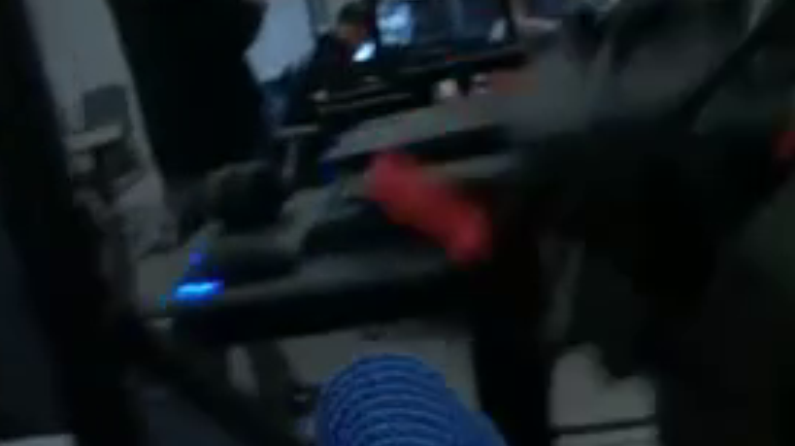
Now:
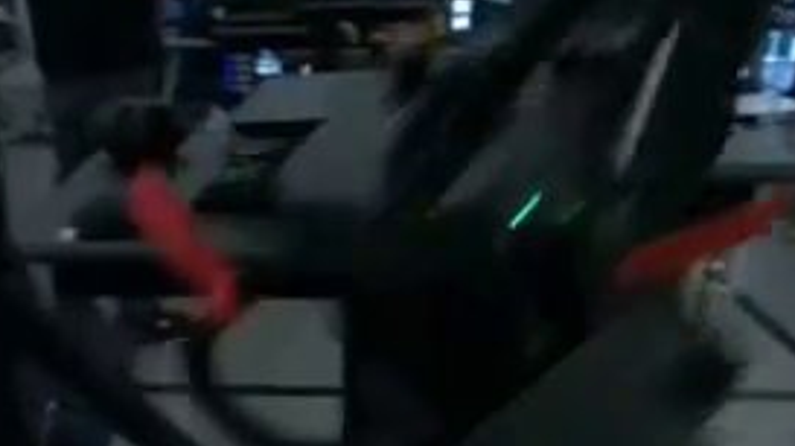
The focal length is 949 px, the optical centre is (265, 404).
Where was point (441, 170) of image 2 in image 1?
moved
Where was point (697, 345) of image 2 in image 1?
moved
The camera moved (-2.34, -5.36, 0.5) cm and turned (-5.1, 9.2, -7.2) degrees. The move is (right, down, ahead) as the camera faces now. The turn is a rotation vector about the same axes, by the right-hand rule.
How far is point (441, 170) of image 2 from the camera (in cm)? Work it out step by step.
In image 1: it moved, so can't triangulate
Depth ~ 23.2 cm
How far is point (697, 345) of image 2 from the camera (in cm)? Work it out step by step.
In image 1: it moved, so can't triangulate
Depth ~ 19.5 cm
